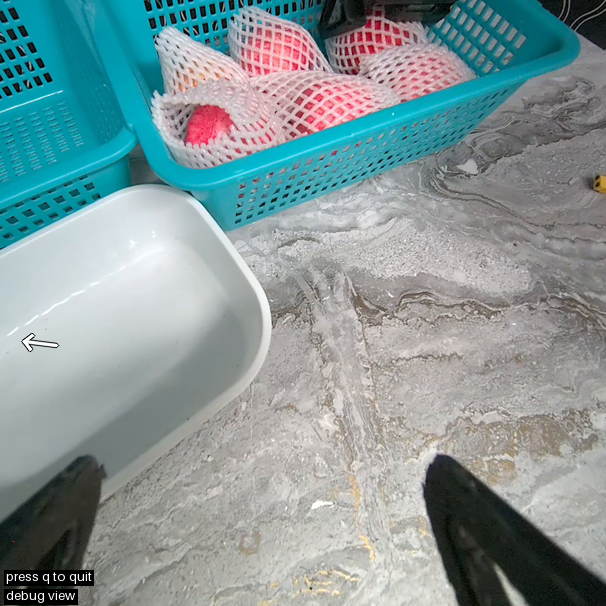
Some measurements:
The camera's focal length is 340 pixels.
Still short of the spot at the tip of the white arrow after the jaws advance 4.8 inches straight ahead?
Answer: yes
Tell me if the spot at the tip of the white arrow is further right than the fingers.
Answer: no
